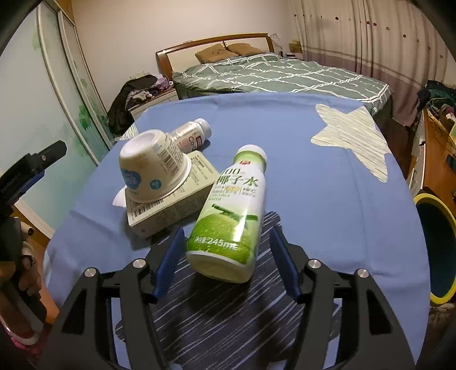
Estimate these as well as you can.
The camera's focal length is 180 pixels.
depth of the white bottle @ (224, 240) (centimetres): 11.3
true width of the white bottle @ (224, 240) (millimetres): 49
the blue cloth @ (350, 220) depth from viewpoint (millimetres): 158
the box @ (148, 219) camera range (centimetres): 17.5
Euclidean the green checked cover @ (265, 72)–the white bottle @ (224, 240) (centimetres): 172.6
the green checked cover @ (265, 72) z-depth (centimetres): 137.7
